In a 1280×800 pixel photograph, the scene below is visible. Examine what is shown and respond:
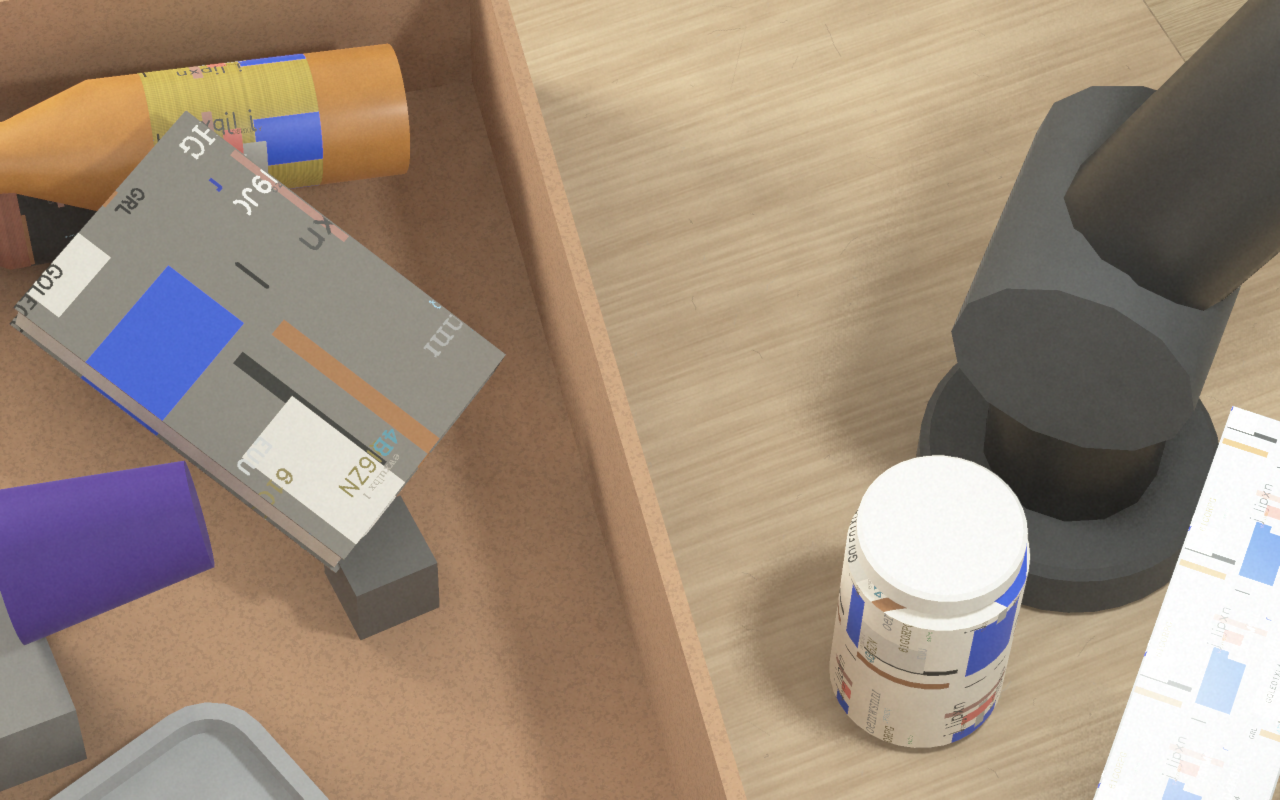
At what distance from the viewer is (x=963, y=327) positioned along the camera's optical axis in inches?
55.54

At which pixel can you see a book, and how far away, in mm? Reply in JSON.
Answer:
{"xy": [257, 340], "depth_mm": 1502}

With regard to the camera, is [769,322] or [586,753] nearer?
[586,753]

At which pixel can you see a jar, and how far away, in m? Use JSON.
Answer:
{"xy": [929, 601], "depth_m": 1.399}

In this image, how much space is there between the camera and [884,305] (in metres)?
1.631

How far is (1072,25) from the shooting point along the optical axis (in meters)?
1.727

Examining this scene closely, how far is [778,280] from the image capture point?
163.7 centimetres

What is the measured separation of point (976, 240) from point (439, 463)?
282 mm

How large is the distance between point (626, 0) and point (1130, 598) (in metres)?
0.410

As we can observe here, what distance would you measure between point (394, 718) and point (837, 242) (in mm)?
326

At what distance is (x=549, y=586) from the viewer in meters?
1.540

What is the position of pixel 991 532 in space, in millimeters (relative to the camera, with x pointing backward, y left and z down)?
(-1414, -142, 54)

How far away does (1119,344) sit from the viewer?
4.526 ft

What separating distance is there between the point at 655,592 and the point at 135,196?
29.0 cm

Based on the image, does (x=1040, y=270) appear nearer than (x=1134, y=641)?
Yes

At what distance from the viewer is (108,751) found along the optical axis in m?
1.490

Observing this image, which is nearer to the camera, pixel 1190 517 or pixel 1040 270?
pixel 1040 270

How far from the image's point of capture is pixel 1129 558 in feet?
4.977

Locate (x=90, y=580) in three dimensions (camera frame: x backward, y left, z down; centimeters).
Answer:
(-142.7, 22.5, 7.4)
